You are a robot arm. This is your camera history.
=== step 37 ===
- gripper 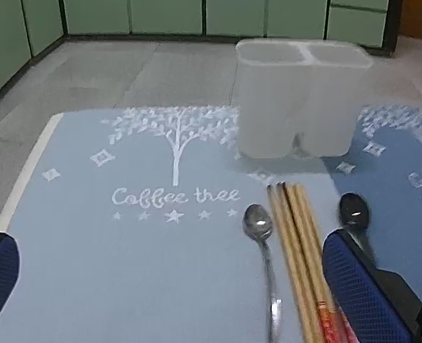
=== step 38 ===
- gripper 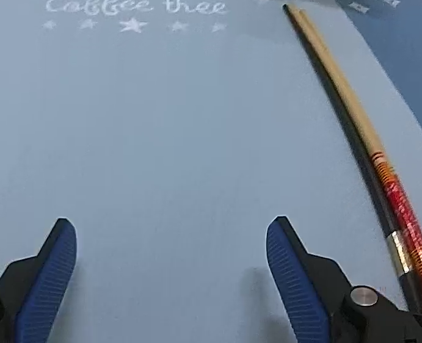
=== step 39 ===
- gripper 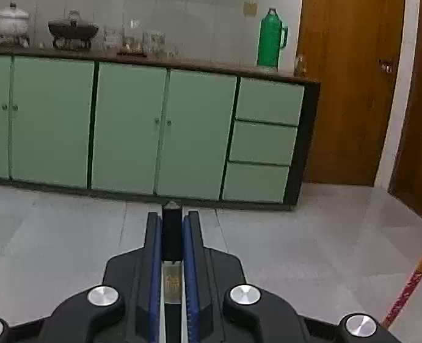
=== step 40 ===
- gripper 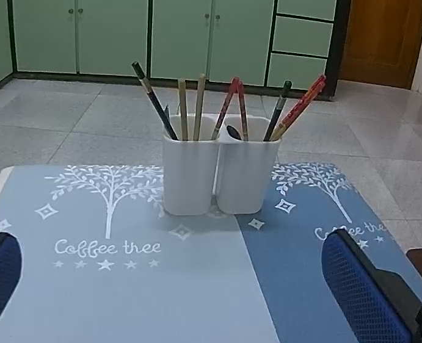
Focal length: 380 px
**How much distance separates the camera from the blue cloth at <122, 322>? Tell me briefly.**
It's 36.5 centimeters away.

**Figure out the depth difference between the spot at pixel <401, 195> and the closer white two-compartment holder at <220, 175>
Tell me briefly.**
Something like 102.8 centimeters.

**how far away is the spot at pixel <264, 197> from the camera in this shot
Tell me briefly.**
Around 57.7 centimeters.

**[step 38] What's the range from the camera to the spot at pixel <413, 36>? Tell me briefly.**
That's 29.2 centimeters.

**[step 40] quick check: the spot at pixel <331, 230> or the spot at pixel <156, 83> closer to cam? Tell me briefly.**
It's the spot at pixel <331, 230>.

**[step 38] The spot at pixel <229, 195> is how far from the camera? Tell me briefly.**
About 16.1 centimeters.

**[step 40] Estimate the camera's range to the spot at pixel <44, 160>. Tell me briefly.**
Looks like 150.6 centimeters.

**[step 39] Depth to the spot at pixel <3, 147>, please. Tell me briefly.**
187.1 centimeters from the camera.

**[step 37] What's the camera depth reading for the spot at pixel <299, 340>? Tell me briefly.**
Roughly 26.7 centimeters.

